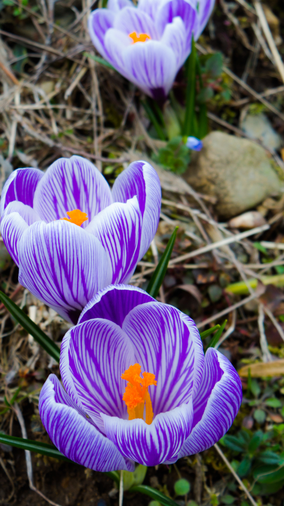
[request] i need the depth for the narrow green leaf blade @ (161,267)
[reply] 6.1 in
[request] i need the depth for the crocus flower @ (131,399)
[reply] 5.0 in
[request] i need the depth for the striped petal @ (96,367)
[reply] 5.3 in
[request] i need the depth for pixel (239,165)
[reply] 9.1 in
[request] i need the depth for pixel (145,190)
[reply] 5.5 in
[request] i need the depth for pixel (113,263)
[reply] 5.4 in
